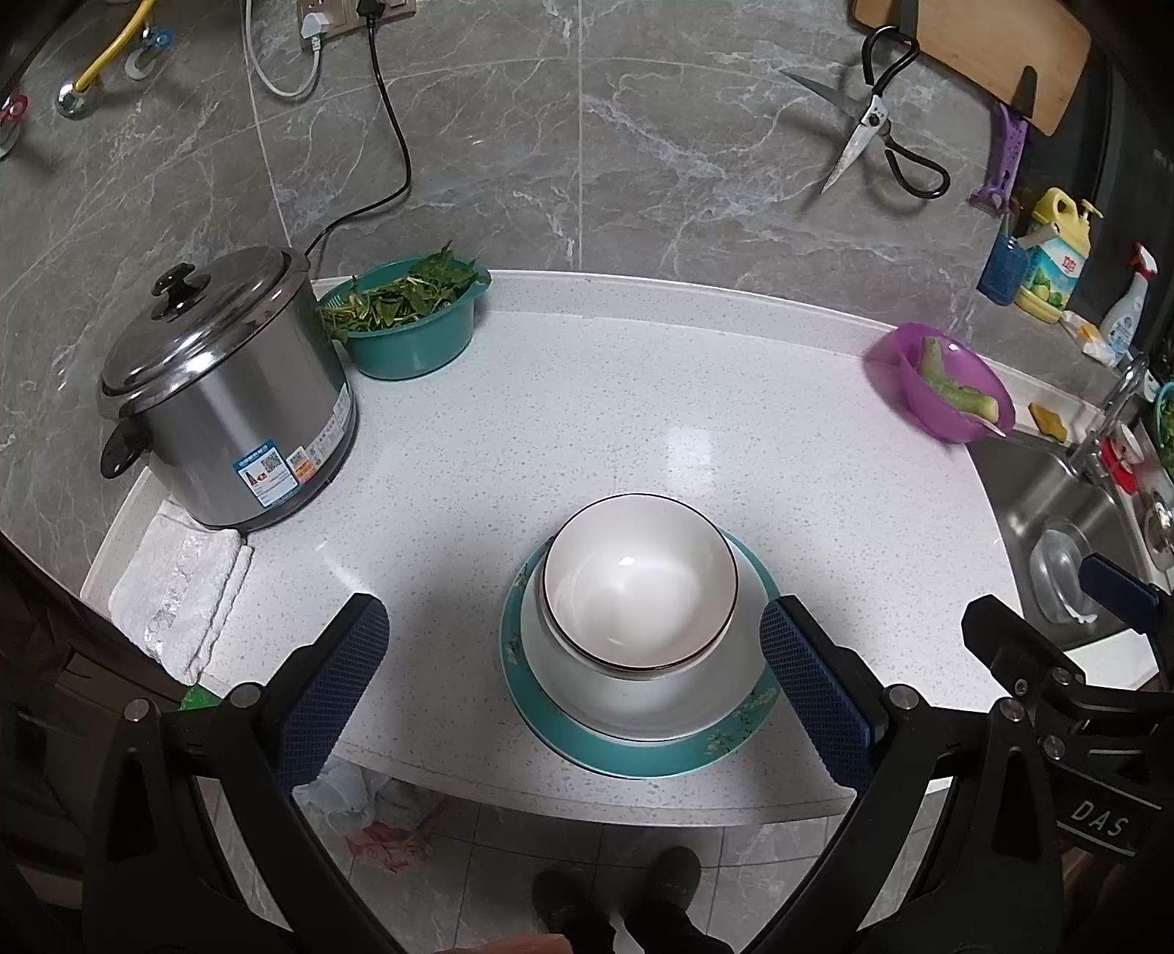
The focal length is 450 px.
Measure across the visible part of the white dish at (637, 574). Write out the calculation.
Actual size ≈ 11.1 cm
Edge pixels: (551, 547), (730, 619)
Size in pixels = √((730 - 551)² + (619 - 547)²) = 193 px
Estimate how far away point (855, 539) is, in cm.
37.4
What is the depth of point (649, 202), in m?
0.464
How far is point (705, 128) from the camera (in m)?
0.377
